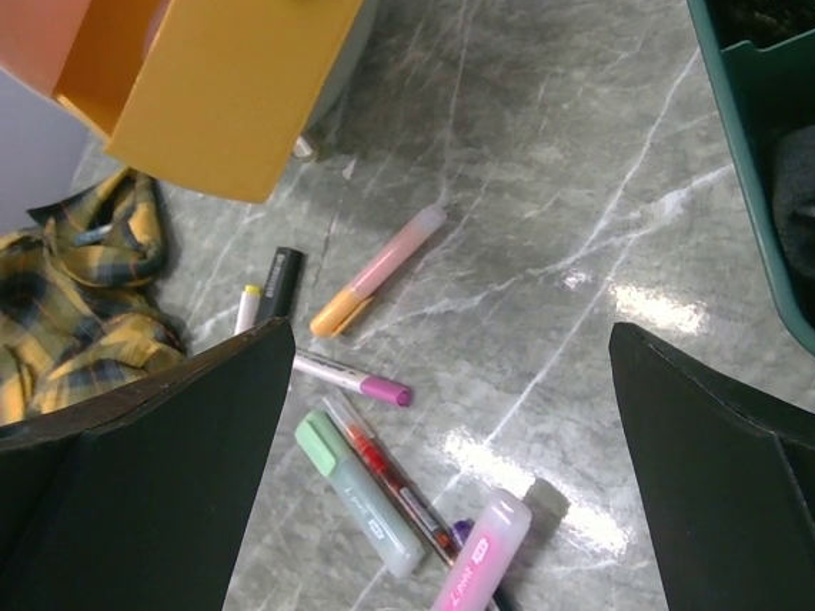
### would 45 mm of forward travel leave the gripper short of the purple-capped white pen
yes

### If I wanted my jaws lined up with the pink-orange marker, how far would I slide sideways? (in millimeters)
left 65 mm

### Sideways, where's the green highlighter compared to the fingertips? (in millimeters)
left 45 mm

### What's the z-distance of the green tray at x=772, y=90 from the camera? (in millimeters)
approximately 217 mm

### How far left or right should I steer the arm to line up with the purple-capped white pen? (in millimeters)
left 84 mm

### On which side, left or right, of the fingers is the green tray?
right

### Forward distance along the approach axis, fingertips to the green highlighter? (in millimeters)
approximately 11 mm

